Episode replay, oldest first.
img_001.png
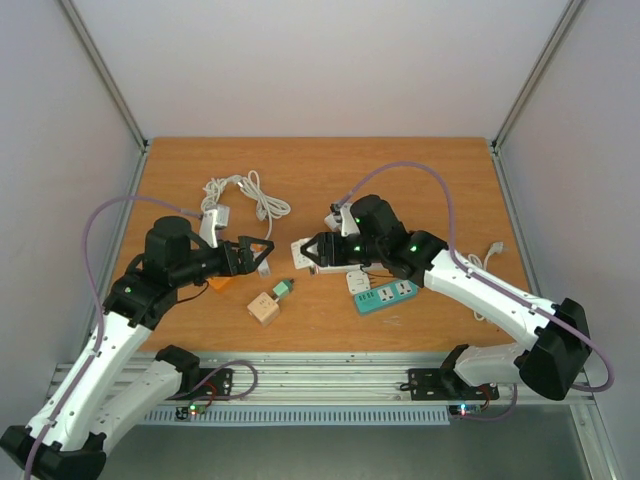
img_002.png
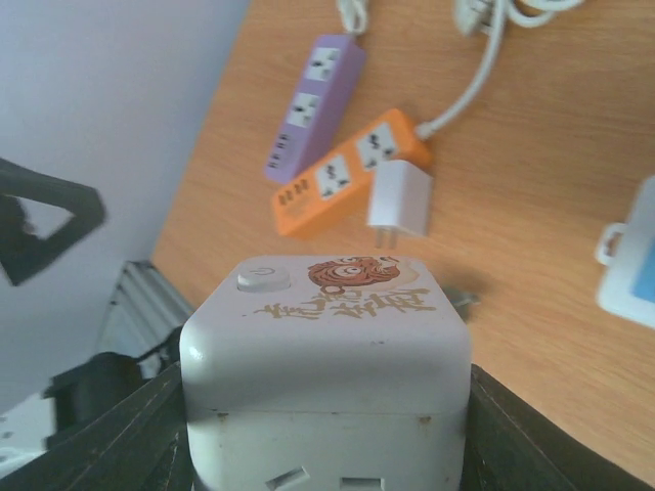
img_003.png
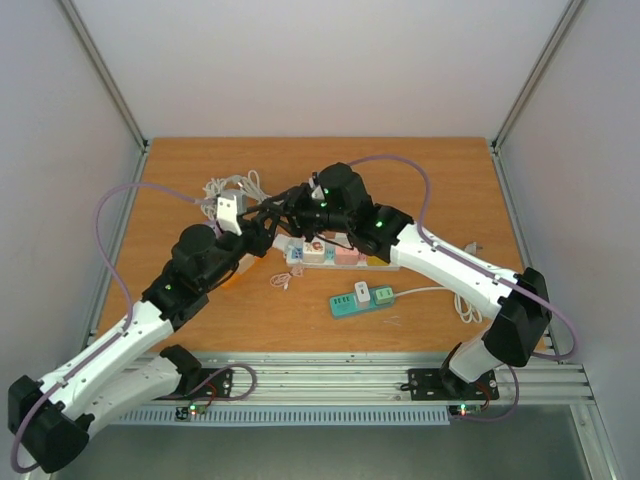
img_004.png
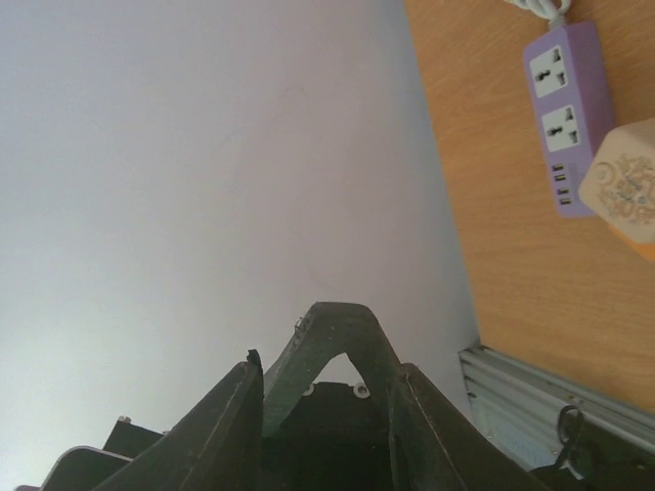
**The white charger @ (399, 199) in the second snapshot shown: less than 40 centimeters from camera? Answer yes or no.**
Yes.

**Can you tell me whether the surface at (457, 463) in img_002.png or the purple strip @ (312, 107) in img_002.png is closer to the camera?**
The surface at (457, 463) in img_002.png, by the look of it.

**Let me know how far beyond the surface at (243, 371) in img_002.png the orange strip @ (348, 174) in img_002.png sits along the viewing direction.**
by 28 centimeters

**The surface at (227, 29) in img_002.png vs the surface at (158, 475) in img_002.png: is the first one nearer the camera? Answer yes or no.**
No.

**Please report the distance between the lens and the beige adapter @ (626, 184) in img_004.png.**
The camera is 24 centimeters from the beige adapter @ (626, 184) in img_004.png.

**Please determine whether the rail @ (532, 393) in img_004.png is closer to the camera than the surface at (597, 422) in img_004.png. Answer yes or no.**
No.

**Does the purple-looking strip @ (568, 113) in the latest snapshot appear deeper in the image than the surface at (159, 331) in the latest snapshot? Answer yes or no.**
No.

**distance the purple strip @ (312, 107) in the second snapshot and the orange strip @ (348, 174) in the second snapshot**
9 centimeters

